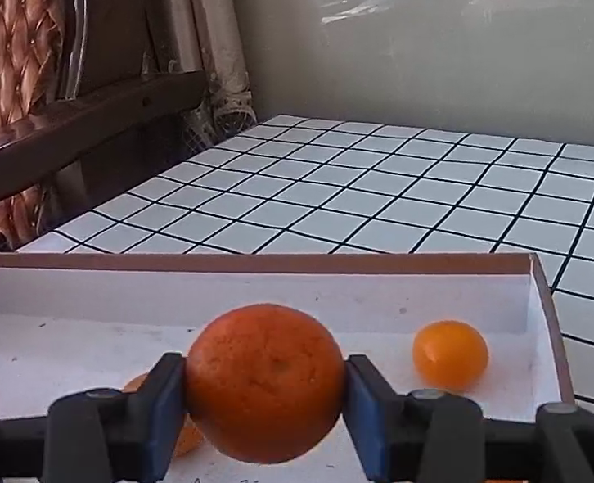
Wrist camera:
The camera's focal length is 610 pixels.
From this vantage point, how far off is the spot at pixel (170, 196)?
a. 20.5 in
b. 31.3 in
a
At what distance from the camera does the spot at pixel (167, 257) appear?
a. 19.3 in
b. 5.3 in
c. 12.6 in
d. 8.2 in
c
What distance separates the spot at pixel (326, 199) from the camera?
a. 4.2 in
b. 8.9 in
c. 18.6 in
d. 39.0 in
c
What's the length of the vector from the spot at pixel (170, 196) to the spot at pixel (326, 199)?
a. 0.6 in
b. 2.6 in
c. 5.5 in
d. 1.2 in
c
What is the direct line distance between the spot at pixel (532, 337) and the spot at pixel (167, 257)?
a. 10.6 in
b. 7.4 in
b
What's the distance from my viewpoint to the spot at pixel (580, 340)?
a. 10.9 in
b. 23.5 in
a
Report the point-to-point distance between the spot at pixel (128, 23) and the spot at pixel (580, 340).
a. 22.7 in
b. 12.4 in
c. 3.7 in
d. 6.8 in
a
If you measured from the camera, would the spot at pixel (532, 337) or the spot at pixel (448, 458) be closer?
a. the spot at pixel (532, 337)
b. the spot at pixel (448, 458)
b
